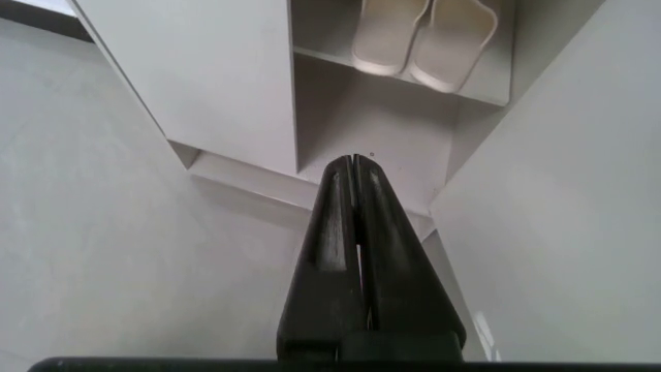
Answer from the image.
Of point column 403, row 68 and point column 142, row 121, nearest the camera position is point column 403, row 68.
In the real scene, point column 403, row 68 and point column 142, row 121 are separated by 665 mm, point to point.
